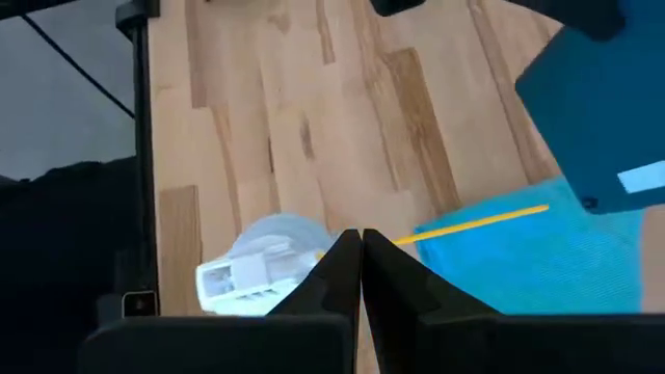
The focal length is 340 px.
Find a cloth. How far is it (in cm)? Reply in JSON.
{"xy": [550, 264], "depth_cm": 29.1}
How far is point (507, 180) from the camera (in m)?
0.315
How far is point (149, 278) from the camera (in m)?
0.327
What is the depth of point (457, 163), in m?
0.325
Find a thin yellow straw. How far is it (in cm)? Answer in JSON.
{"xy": [473, 225], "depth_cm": 30.6}
